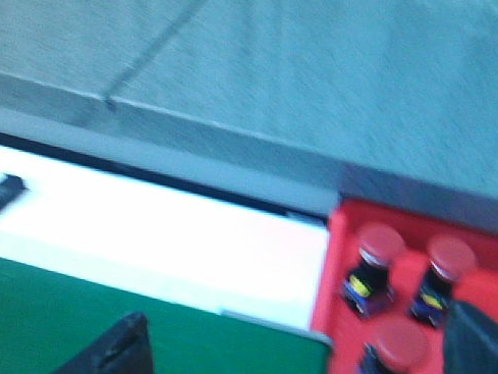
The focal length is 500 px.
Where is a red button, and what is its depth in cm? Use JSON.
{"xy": [399, 337], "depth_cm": 33.4}
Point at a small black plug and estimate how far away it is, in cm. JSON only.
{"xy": [9, 187], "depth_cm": 47.3}
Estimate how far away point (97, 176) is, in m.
0.515
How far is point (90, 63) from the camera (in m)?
0.490
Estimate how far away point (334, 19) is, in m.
0.674
